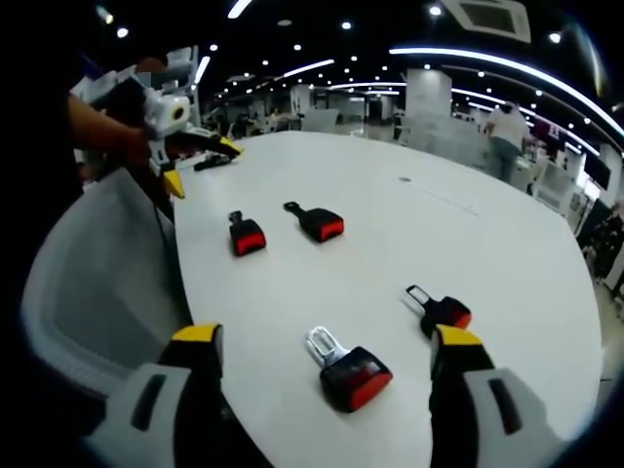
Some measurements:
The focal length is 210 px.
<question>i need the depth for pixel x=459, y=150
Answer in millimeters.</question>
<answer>The depth is 909 millimeters.</answer>
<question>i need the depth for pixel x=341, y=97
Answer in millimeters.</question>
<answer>The depth is 5263 millimeters.</answer>
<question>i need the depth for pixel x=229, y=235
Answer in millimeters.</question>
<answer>The depth is 346 millimeters.</answer>
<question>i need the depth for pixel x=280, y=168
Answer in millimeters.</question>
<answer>The depth is 681 millimeters.</answer>
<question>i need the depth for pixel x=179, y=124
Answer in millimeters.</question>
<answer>The depth is 245 millimeters.</answer>
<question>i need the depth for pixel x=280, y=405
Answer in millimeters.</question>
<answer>The depth is 133 millimeters.</answer>
